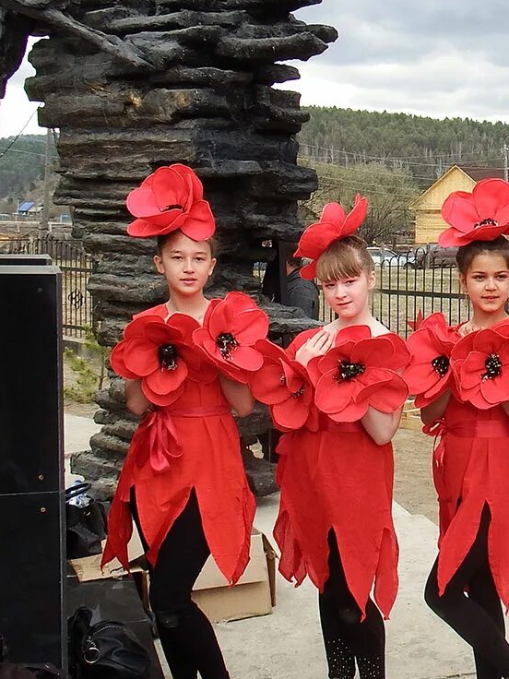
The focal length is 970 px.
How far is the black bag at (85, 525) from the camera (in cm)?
436.7
